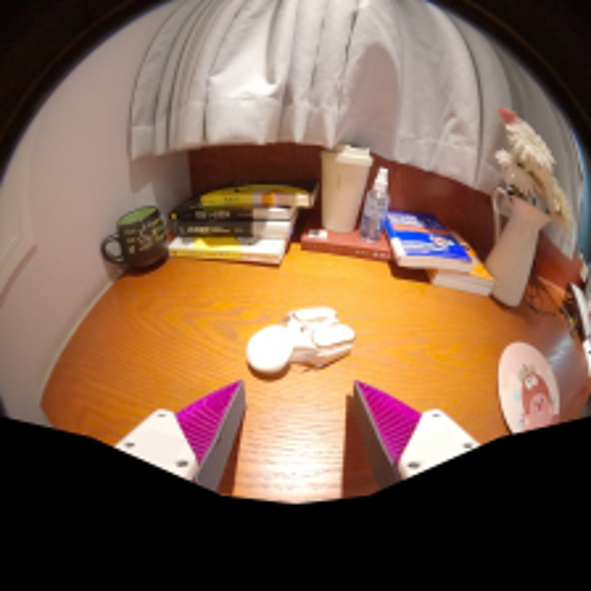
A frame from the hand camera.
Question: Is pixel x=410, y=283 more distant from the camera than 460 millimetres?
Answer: No

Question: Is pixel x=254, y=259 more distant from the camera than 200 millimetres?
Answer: Yes

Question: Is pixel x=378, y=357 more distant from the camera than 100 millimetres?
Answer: Yes

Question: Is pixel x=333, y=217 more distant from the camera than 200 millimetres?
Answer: Yes

